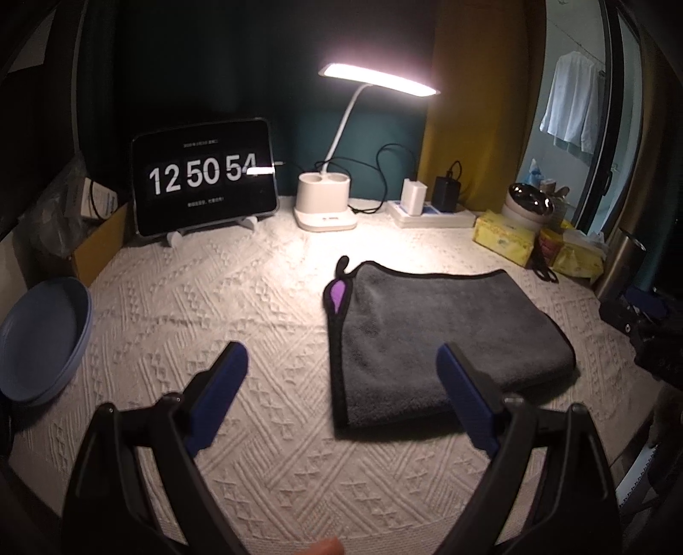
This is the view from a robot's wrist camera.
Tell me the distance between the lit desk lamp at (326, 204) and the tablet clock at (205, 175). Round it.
about 22 centimetres
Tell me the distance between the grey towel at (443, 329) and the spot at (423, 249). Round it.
about 19 centimetres
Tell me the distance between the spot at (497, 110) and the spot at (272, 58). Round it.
about 44 centimetres
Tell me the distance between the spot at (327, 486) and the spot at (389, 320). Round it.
about 18 centimetres
